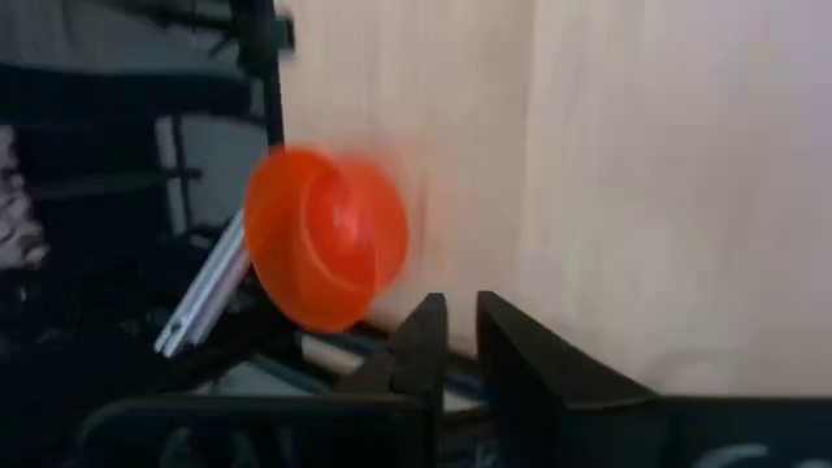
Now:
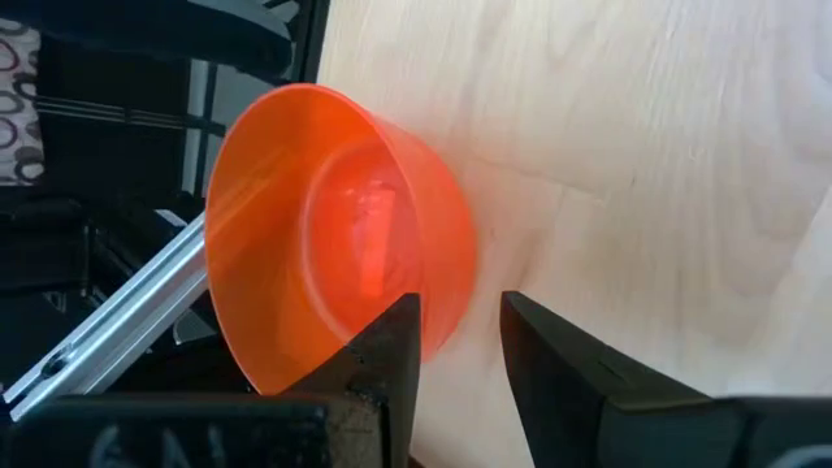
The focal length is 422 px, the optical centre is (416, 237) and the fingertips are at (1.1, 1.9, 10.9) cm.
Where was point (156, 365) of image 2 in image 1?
[231, 322]
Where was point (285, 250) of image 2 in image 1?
[291, 233]
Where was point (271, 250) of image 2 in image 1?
[282, 234]
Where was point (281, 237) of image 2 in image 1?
[287, 225]
